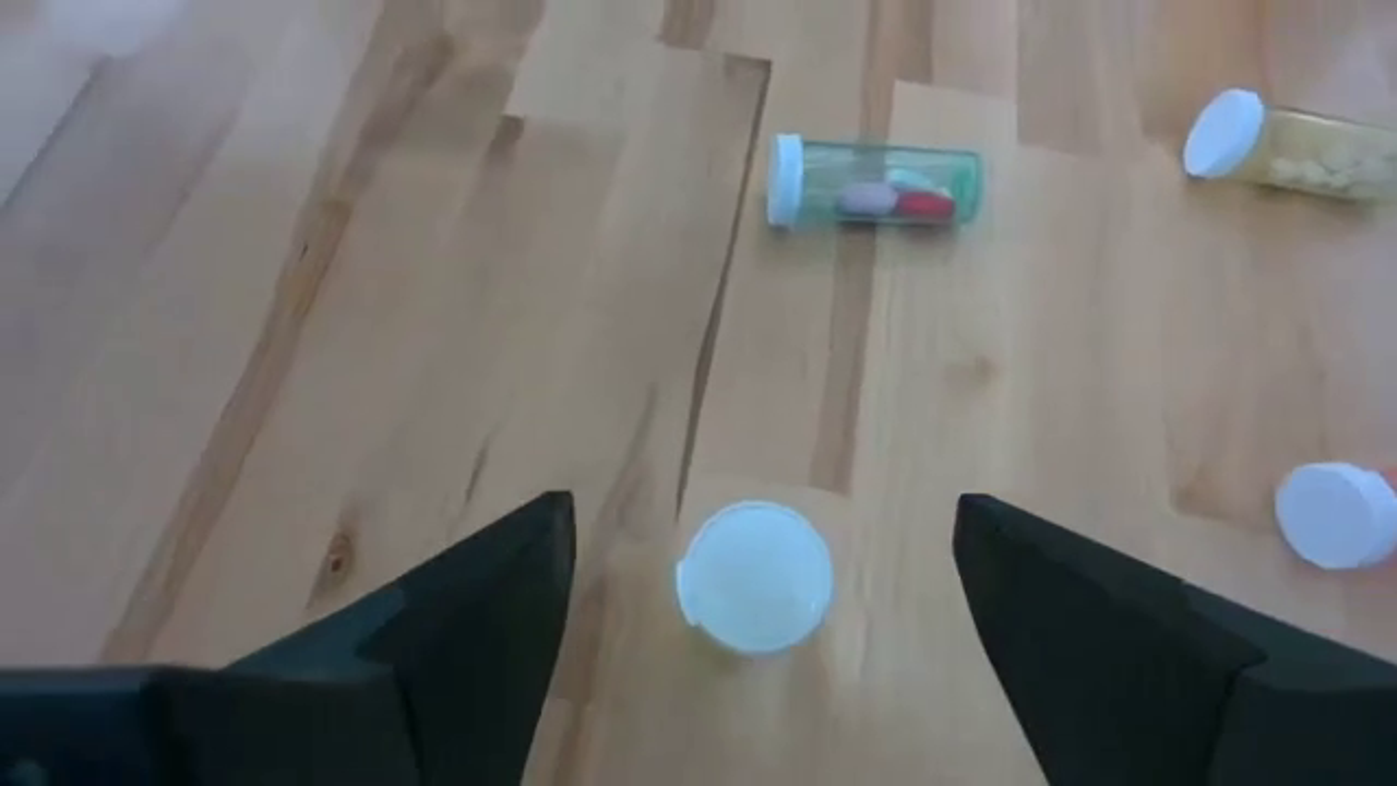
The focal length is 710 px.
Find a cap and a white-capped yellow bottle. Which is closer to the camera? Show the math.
Cap: at (1336, 501), depth ≈ 17.5 cm
White-capped yellow bottle: at (1288, 149), depth ≈ 22.4 cm
Comparison: 17.5 < 22.4
Closer: cap
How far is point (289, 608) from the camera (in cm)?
17.5
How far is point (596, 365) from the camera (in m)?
0.203
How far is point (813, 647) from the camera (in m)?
0.174
